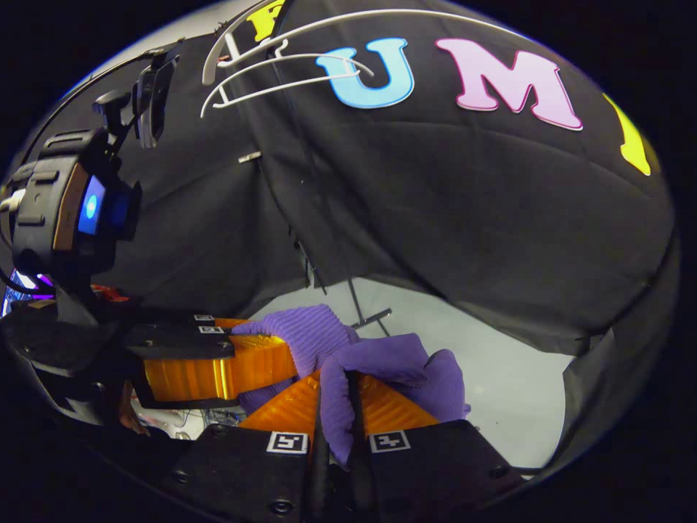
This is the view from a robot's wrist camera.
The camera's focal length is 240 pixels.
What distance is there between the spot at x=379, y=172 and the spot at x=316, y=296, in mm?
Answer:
654 millimeters.
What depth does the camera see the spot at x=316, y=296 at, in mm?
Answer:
1031 millimeters.
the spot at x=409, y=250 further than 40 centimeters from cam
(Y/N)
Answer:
Y.
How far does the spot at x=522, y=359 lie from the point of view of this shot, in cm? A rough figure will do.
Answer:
54 centimeters.
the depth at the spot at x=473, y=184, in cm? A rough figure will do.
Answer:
53 centimeters.
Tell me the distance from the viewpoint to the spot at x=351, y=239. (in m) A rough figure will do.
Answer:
0.98 meters.
